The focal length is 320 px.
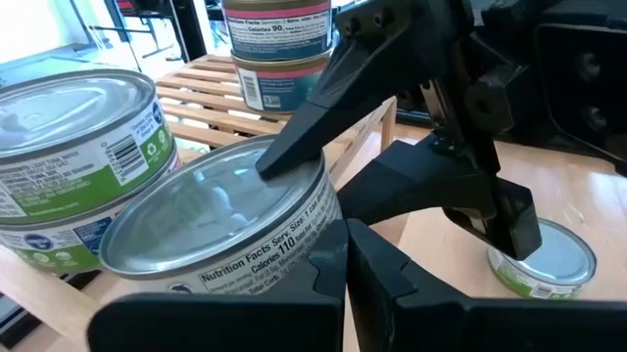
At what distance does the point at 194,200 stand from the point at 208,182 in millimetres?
12

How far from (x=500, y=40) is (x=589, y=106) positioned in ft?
0.127

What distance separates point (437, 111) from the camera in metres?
0.146

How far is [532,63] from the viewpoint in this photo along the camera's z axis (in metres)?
0.115

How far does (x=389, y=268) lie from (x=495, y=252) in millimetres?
302

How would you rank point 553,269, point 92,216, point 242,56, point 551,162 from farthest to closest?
point 551,162, point 553,269, point 242,56, point 92,216

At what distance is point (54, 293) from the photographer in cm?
13.7

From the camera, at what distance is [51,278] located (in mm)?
142

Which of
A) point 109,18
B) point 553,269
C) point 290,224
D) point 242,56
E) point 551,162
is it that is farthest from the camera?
point 109,18

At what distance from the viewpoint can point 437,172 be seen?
135mm

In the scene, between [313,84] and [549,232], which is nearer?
[313,84]

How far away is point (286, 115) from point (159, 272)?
18.2cm

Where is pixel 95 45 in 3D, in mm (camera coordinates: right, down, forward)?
(-2645, -1610, 3767)

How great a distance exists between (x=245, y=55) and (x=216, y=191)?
0.486 ft

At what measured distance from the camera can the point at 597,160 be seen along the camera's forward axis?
0.453 m

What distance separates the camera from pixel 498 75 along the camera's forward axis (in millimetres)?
119

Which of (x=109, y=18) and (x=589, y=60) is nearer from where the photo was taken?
(x=589, y=60)

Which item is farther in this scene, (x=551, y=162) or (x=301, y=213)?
(x=551, y=162)

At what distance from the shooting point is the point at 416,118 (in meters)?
0.559

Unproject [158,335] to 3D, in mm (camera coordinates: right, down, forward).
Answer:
(-18, 18, 36)

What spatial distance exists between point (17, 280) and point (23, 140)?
7.1 cm

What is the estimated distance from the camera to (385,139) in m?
0.354

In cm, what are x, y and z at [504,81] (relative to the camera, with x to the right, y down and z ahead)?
(7.0, -3.6, 11.7)
